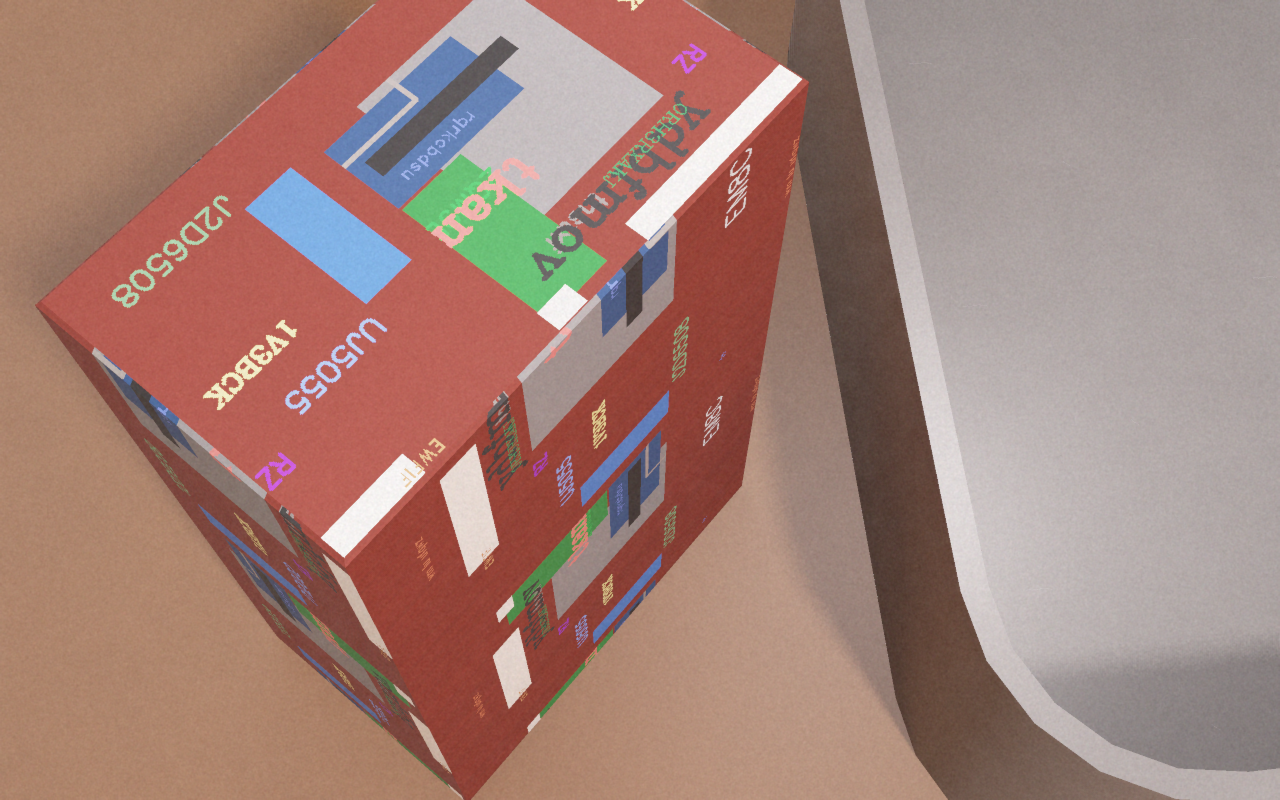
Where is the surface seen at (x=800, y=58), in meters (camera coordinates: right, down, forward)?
(0.040, -0.086, 0.396)

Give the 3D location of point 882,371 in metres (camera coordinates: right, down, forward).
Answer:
(0.051, -0.006, 0.334)

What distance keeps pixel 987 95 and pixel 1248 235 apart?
0.250 ft

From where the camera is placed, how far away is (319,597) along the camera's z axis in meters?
0.243

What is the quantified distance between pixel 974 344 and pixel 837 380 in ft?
0.115

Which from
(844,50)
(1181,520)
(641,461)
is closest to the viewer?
(641,461)

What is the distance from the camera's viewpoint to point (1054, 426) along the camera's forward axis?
38.0 cm

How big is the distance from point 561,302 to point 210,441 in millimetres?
50

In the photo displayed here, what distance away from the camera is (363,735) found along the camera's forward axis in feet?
1.153

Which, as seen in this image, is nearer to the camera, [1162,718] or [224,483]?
[224,483]

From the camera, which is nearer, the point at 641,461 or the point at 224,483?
the point at 224,483

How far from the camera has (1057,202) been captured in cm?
40.7

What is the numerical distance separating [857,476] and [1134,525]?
6.5cm

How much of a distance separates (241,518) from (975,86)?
0.851 feet

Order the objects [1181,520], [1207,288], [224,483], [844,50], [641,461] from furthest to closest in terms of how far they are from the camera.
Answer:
[1207,288] > [1181,520] > [844,50] > [641,461] > [224,483]

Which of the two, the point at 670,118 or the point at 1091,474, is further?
the point at 1091,474

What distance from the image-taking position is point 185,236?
0.716ft

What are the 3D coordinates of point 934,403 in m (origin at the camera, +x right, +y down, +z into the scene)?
(0.056, 0.001, 0.300)

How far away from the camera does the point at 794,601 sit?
36.5cm

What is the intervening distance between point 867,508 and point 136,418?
186 millimetres

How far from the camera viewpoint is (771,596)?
14.38 inches

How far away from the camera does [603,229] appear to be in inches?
8.62

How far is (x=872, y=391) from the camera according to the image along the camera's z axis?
1.138 feet
